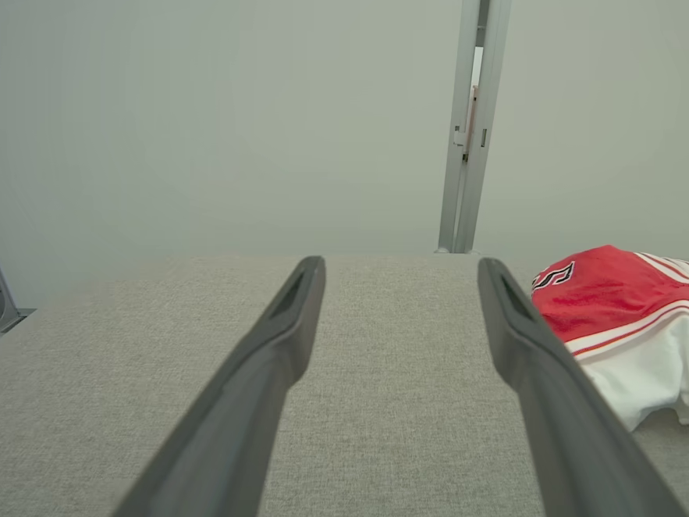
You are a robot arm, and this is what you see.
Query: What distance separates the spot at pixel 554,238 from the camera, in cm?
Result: 79.5 cm
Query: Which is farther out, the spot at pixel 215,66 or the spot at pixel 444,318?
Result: the spot at pixel 215,66
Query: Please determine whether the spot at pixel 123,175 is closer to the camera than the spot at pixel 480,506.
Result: no
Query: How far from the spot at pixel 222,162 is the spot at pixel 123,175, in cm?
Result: 19.9 cm
